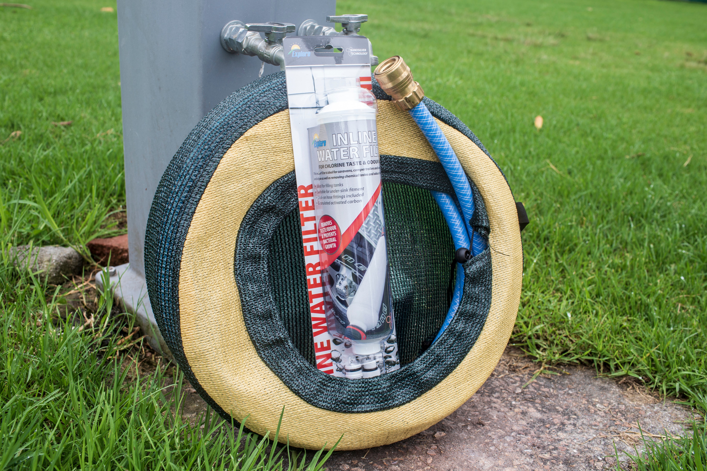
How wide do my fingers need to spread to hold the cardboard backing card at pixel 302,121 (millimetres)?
77 millimetres
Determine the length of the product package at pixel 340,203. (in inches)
13.1 inches
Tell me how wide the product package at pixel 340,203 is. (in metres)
0.077 metres
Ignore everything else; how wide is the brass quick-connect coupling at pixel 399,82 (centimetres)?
3.0 centimetres
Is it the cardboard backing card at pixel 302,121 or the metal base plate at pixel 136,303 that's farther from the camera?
the metal base plate
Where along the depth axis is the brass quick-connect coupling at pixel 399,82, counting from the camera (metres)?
0.675 metres
